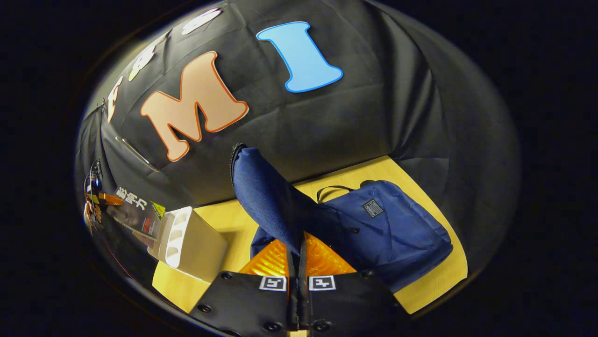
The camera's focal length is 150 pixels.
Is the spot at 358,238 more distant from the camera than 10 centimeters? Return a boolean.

true

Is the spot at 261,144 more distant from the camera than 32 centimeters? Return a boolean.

true

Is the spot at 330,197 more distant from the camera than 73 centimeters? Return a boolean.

false

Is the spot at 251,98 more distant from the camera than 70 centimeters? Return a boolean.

false

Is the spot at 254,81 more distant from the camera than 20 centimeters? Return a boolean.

true

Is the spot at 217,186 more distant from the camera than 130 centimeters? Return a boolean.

false

